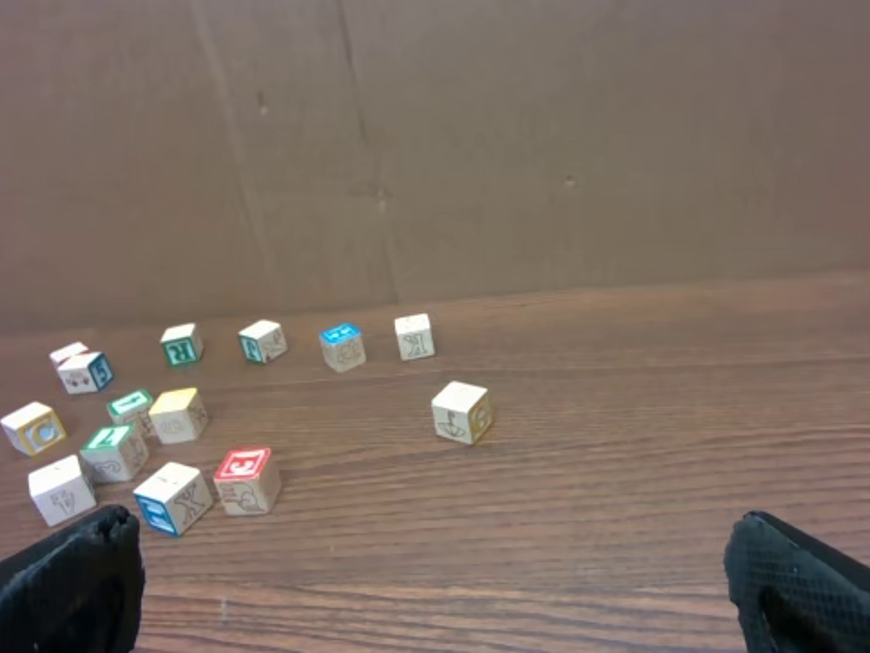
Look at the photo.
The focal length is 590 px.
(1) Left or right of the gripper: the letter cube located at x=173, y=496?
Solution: left
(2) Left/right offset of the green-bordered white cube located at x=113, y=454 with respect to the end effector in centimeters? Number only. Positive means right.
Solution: -24.1
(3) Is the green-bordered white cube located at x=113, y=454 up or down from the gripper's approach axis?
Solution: down
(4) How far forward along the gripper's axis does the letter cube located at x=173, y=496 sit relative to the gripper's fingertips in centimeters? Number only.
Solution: 21.0
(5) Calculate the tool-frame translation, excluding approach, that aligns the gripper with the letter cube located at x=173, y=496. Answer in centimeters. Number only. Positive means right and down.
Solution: [-17.1, 17.4]
